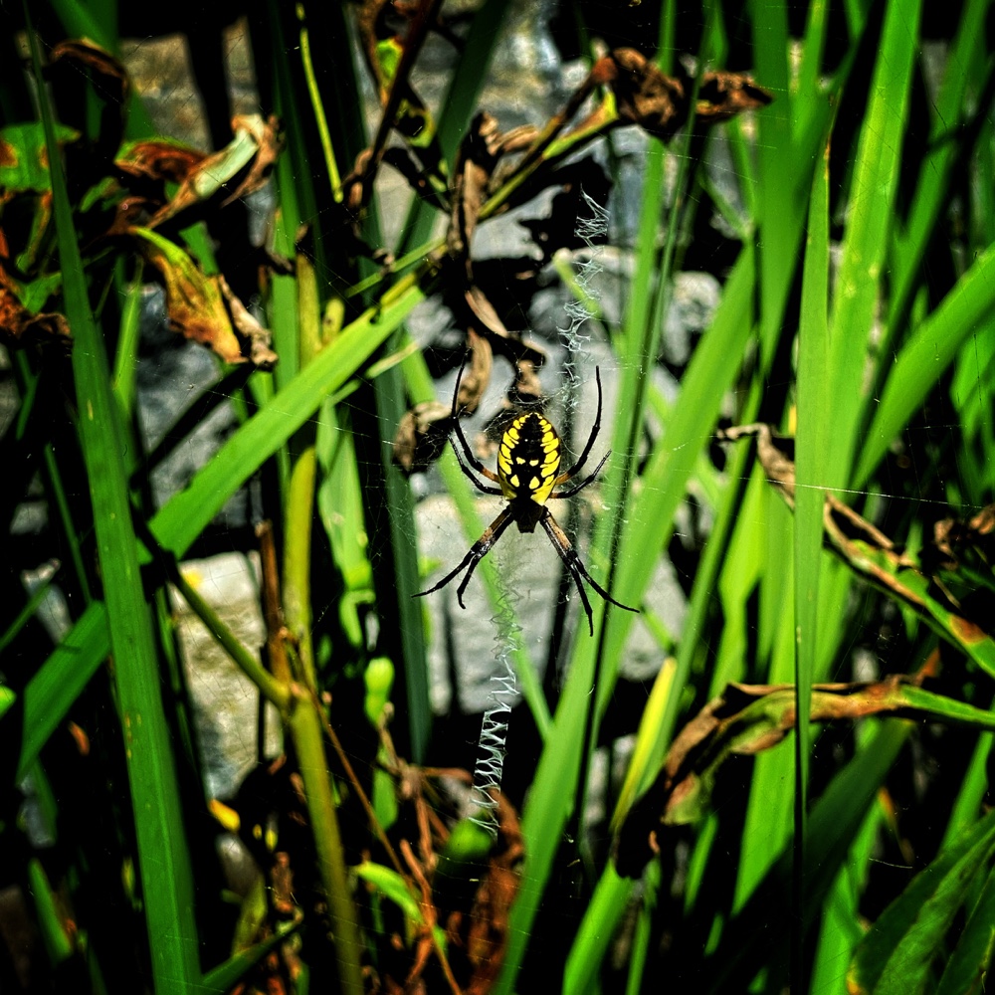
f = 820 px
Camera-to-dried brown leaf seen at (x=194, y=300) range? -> 0.169 m.
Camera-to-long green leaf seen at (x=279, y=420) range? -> 0.171 m.
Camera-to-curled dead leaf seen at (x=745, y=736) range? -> 0.167 m.
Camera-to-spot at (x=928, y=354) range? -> 0.170 m.
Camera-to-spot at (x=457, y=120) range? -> 0.187 m.
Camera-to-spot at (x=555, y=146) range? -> 0.175 m.
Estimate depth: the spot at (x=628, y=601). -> 0.183 m.
